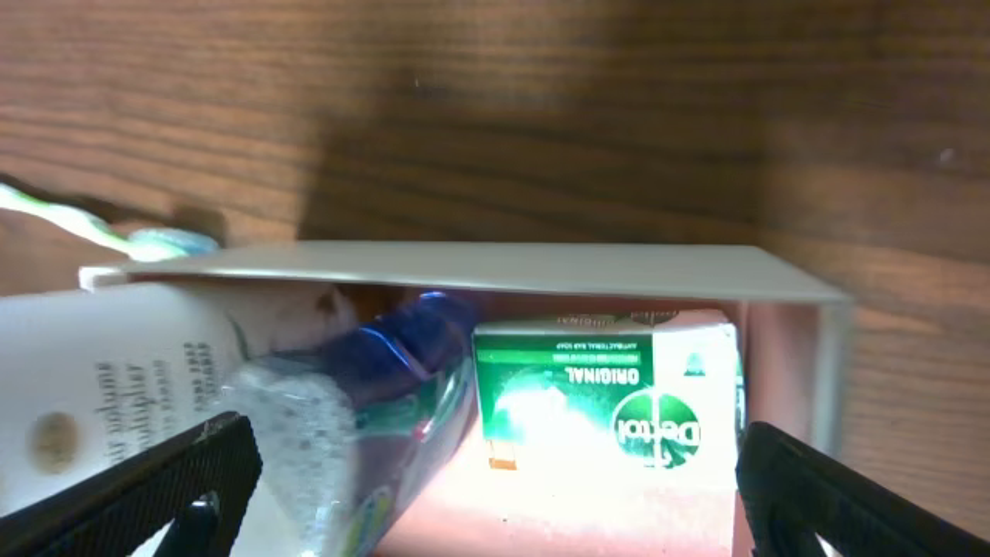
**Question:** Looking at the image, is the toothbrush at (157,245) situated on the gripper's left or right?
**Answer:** Pretty sure it's left.

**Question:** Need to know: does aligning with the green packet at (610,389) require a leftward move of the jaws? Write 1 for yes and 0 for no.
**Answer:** 0

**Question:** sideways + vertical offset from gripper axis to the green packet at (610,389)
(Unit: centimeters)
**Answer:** It's 3.8 centimeters right and 2.7 centimeters down in the gripper's frame.

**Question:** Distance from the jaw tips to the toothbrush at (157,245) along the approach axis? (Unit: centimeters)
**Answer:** Looks like 14.4 centimeters.

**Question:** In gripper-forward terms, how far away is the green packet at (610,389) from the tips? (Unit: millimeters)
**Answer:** About 58 millimeters.

